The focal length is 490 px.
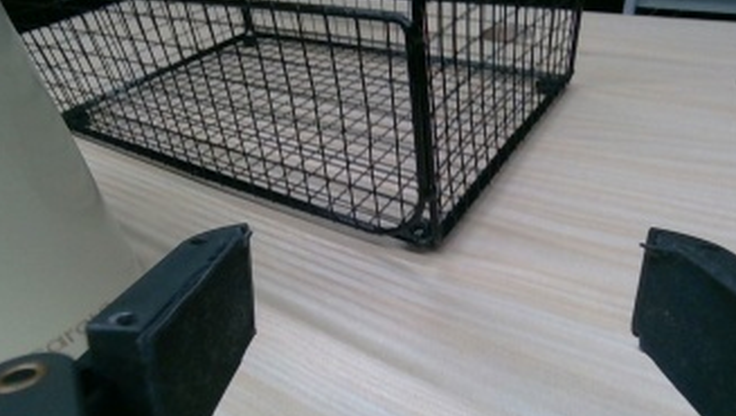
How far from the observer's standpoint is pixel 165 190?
0.953 feet

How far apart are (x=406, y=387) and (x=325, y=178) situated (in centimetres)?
13.6

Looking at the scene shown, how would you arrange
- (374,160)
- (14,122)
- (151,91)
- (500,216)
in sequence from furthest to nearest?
(151,91) > (374,160) > (500,216) > (14,122)

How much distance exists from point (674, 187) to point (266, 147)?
0.766ft

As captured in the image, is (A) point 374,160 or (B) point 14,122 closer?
(B) point 14,122

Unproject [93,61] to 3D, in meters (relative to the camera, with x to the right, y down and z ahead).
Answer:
(-0.273, -0.146, 0.504)

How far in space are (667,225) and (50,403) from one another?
0.236 meters

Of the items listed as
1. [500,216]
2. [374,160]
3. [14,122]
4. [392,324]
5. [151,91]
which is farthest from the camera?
[151,91]

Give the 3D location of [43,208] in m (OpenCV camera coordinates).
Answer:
(-0.105, 0.000, 0.164)

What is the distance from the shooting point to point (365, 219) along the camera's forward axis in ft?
0.800

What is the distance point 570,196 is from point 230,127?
0.229 metres

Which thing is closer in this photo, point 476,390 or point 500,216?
point 476,390

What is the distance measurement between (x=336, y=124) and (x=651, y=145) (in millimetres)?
193

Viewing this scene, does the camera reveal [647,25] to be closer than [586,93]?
No

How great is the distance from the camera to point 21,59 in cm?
15.7

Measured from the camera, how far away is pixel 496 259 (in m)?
0.212

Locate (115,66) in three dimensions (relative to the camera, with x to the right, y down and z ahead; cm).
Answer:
(-24.2, -13.7, 48.5)

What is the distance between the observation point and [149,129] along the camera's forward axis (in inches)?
14.12

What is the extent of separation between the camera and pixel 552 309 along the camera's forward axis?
0.187 m

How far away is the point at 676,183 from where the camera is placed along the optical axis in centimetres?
24.1

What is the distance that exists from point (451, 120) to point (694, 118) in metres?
0.150

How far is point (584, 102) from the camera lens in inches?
12.72

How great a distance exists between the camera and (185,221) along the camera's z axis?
10.37 inches
